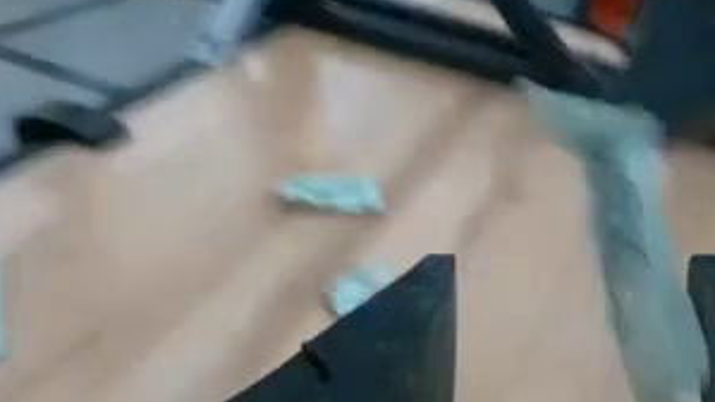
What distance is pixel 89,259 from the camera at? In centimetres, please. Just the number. 38.0
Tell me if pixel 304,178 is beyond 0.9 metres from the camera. nope
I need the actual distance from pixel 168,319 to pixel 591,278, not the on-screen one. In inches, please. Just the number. 8.2
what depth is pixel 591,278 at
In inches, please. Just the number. 15.7
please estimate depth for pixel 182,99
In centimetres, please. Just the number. 52.4
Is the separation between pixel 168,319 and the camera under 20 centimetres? nope
